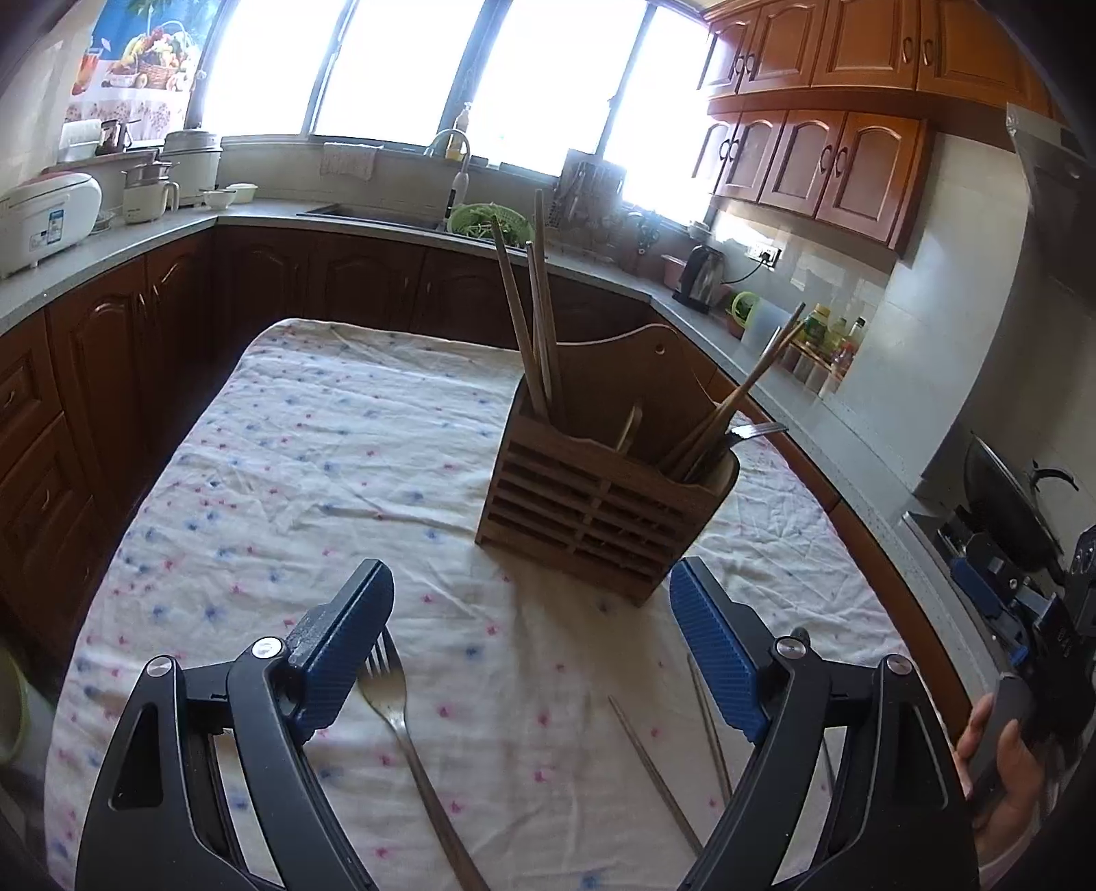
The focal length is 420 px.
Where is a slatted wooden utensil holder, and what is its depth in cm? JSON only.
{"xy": [591, 512], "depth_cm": 27.5}
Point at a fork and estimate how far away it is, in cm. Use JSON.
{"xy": [382, 682], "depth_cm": 20.4}
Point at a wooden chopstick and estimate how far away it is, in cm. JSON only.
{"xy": [534, 382], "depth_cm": 24.3}
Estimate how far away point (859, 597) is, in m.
0.376
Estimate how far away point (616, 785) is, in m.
0.184
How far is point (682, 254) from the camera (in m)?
1.678
